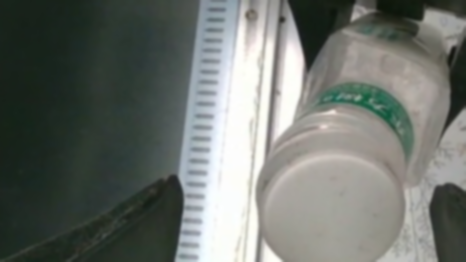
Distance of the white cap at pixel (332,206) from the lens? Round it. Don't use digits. fourteen centimetres
